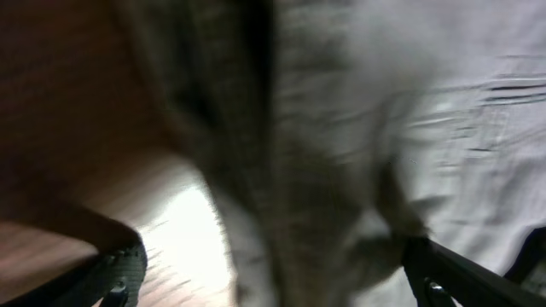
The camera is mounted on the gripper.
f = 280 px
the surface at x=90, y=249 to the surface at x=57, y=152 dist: 1.3in
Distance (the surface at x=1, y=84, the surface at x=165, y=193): 2.0in
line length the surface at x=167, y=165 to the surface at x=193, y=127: 0.6in
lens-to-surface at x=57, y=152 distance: 3.0in
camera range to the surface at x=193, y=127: 3.5in
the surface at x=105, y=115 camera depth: 3.1in
